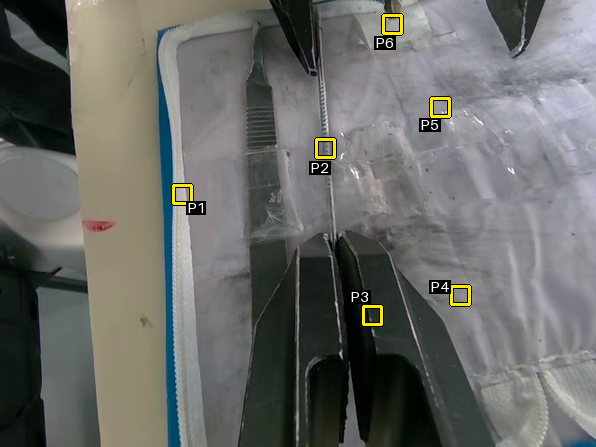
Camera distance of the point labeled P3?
6.4 cm
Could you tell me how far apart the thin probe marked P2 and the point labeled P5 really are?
4.1 cm
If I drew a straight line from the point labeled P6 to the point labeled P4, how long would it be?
9.9 cm
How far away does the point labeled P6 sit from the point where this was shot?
13.3 cm
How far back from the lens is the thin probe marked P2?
11.4 cm
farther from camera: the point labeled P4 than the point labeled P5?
no
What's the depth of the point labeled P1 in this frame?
11.1 cm
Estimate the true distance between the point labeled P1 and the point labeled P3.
7.2 cm
